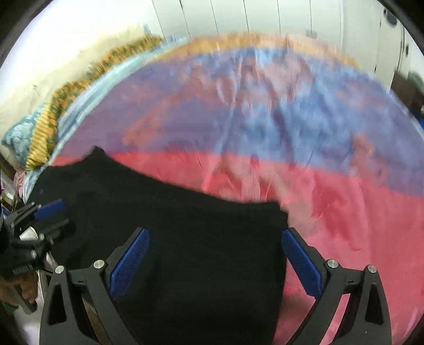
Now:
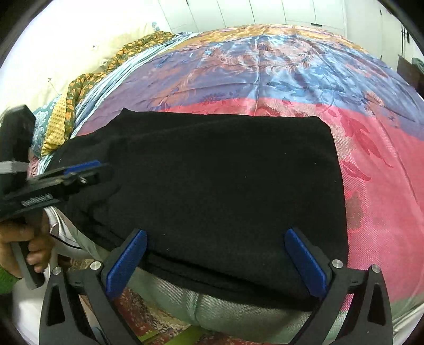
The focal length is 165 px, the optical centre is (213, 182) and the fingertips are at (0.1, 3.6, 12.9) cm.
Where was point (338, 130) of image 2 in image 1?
[305, 209]
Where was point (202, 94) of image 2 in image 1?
[168, 138]
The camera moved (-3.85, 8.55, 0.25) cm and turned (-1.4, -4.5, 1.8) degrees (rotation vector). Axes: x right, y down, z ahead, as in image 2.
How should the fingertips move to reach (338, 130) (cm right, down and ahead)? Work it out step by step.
Match in image 1: (305, 209)
Lens distortion: too large to triangulate
Depth by eye ~ 15.7 cm
Right of the camera ~ 15.9 cm
Down from the camera ~ -6.6 cm
From the fingertips = (right, down, depth) - fingertips = (15.9, -6.6, 15.7) - (0.1, 3.6, 12.9) = (15.8, -10.2, 2.8) cm
Between the fingers? no
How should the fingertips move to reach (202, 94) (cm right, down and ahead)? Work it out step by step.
Match in image 1: (168, 138)
Lens distortion: too large to triangulate
Depth by eye ~ 28.2 cm
Right of the camera ~ -2.3 cm
Down from the camera ~ -16.7 cm
From the fingertips = (right, down, depth) - fingertips = (-2.3, -16.7, 28.2) - (0.1, 3.6, 12.9) = (-2.4, -20.3, 15.3) cm
Between the fingers? no
